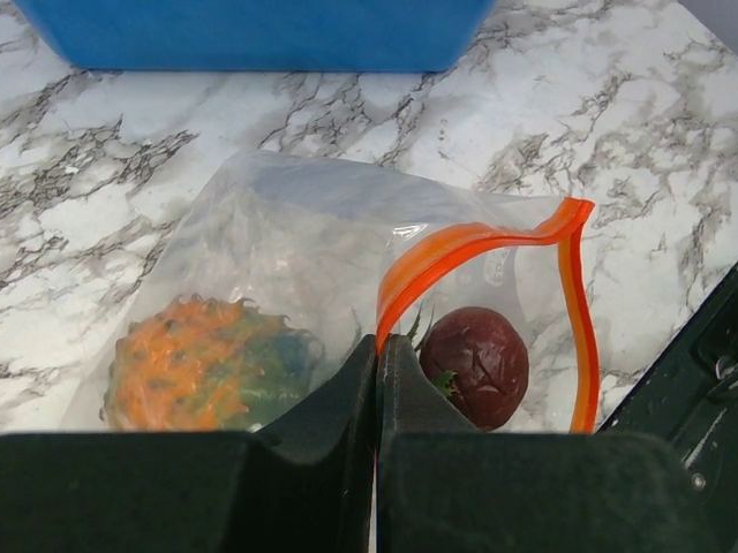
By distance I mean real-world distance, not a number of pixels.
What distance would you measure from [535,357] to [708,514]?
171 mm

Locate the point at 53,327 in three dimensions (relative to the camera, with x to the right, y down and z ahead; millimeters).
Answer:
(-203, 33, 337)

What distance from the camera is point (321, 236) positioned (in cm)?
38.0

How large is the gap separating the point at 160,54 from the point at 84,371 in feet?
0.787

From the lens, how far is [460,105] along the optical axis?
45.5 centimetres

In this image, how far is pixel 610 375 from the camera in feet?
1.250

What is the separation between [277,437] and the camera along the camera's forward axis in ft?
0.244

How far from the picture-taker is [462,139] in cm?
44.2

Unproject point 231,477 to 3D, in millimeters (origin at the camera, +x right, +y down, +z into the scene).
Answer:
(-9, 13, 33)

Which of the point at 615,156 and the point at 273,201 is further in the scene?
the point at 615,156

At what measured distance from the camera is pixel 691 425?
1.224ft

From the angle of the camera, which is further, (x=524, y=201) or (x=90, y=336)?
(x=524, y=201)

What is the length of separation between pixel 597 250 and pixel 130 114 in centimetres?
39.8

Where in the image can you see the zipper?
(456, 248)

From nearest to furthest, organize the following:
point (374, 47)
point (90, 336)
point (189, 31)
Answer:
point (90, 336) < point (189, 31) < point (374, 47)

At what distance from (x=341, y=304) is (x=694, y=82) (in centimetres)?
47.0

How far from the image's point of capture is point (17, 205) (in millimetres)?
362

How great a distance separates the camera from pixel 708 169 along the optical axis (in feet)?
1.562
